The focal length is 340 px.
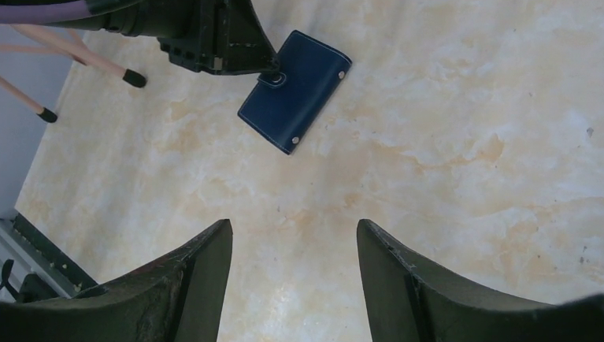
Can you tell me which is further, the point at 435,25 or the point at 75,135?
the point at 75,135

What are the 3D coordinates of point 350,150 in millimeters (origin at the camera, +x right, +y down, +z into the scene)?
(43, -17, 301)

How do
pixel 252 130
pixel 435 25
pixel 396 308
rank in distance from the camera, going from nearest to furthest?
pixel 396 308 → pixel 435 25 → pixel 252 130

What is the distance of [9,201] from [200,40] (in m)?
0.630

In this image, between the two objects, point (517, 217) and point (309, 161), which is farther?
point (309, 161)

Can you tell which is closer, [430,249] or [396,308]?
[396,308]

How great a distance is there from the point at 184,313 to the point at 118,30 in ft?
0.695

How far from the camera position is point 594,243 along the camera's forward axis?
0.675 ft

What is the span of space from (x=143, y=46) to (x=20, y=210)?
357mm

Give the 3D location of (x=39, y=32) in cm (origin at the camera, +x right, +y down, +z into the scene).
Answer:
(-31.0, -16.3, 40.4)

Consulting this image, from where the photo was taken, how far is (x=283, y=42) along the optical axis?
1.215 feet

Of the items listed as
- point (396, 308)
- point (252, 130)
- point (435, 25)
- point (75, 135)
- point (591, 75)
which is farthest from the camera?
point (75, 135)

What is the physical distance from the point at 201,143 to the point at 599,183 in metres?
0.357

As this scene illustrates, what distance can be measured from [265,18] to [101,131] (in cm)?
30.2

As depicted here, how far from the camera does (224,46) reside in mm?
263

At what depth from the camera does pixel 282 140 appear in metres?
0.323

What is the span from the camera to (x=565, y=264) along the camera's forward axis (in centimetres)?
21.0

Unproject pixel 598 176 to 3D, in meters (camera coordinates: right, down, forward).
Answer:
(0.189, 0.004, 0.213)

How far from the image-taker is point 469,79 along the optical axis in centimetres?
26.6

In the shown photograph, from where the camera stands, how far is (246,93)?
37.9cm

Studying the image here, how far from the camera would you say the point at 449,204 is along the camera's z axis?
0.251 m

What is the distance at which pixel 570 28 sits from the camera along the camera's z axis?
241 millimetres

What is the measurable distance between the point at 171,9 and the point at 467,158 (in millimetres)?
236
